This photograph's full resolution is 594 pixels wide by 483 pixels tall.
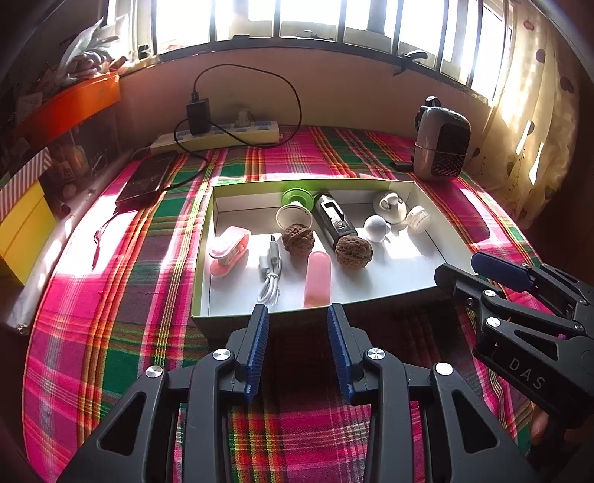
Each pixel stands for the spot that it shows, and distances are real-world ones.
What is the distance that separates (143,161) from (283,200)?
0.313 m

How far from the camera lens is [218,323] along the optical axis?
0.130 meters

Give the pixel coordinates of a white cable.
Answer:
(270, 268)

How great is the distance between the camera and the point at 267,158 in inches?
13.51

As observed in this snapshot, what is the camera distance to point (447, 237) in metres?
0.207

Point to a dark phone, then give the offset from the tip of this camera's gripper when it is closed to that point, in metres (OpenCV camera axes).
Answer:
[146, 178], offset (-0.227, -0.145, 0.147)

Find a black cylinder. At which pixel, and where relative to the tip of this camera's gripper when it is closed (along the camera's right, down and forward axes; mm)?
(334, 223), offset (35, -62, 80)

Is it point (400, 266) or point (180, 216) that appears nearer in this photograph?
point (400, 266)

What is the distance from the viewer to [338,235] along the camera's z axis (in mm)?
204

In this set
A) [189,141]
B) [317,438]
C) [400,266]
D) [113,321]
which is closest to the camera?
[317,438]

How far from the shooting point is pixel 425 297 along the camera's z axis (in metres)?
0.160

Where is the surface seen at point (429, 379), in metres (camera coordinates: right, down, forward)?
(0.049, 0.047, 0.064)

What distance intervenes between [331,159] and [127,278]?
33.7 centimetres

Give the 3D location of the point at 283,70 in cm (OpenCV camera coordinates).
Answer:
(-3.0, -39.4, 37.9)

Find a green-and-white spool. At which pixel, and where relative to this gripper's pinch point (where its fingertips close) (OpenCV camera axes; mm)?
(293, 208), offset (-3, -74, 73)

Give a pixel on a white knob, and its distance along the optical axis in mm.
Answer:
(375,227), 211 mm

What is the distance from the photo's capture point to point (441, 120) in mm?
255

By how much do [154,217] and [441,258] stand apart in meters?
0.336

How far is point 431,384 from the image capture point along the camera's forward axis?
0.200 feet

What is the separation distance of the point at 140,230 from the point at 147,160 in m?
0.199

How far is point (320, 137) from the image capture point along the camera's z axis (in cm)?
43.5

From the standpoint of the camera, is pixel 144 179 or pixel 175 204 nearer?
pixel 175 204

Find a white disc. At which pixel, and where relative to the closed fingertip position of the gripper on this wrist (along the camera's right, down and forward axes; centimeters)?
[390, 206], offset (10.5, -8.6, 10.9)
